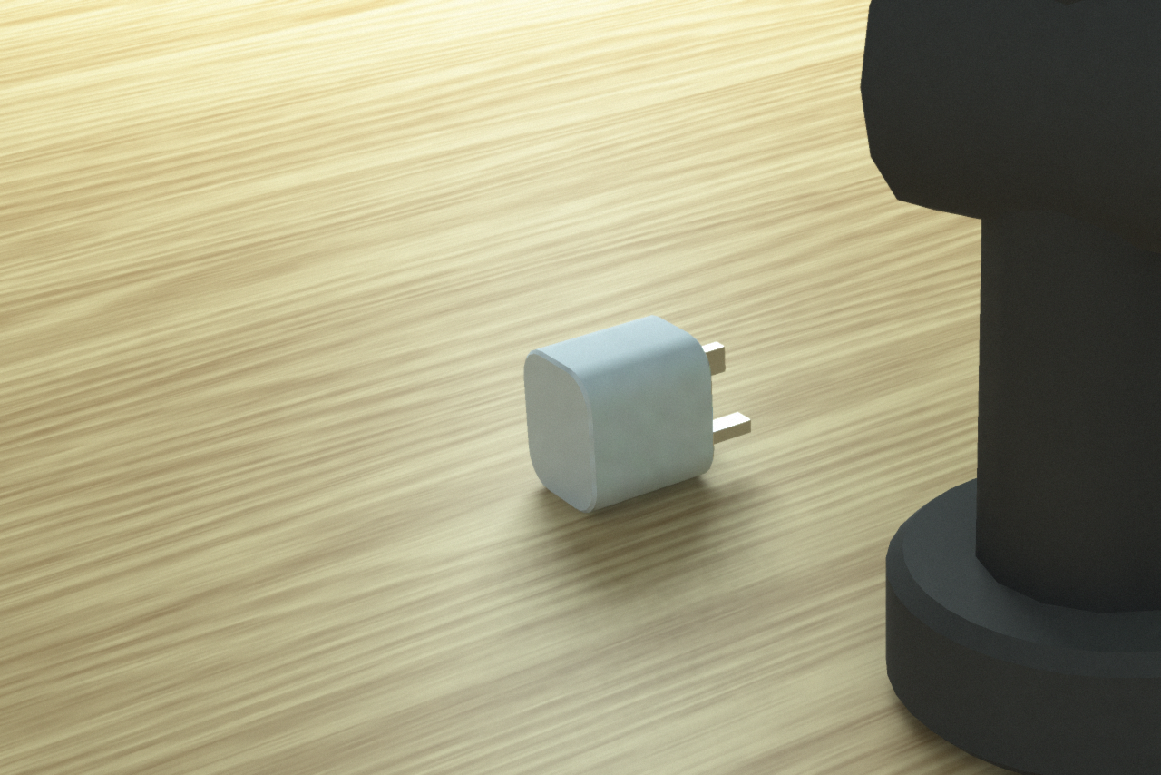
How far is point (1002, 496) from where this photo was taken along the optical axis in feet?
1.707

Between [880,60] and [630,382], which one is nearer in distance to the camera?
[880,60]

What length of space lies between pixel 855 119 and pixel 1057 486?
1.545 ft

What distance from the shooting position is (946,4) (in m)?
0.477

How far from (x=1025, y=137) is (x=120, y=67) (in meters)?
0.701

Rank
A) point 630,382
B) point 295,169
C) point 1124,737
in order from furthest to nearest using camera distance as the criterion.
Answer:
point 295,169 > point 630,382 > point 1124,737

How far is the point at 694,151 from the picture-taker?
933 millimetres

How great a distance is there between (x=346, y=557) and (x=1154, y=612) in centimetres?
22.6

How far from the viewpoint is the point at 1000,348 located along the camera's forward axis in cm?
50.7

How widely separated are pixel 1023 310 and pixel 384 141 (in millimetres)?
510

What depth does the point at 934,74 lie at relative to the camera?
18.88 inches

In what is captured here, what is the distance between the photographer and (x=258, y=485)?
26.63 inches

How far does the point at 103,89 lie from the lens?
1.060m

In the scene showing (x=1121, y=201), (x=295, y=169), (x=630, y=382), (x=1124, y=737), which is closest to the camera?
(x=1121, y=201)

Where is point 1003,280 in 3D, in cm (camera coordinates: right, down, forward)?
(9.2, -2.3, 50.0)

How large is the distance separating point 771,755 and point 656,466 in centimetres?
13.2

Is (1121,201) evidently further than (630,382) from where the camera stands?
No

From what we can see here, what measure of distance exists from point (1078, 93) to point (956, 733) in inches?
6.01

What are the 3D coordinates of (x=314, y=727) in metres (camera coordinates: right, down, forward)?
(-0.064, 0.082, 0.555)

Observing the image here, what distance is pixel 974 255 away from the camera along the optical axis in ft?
2.663

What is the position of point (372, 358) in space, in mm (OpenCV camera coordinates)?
(-68, -9, 757)

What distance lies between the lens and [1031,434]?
0.507 m
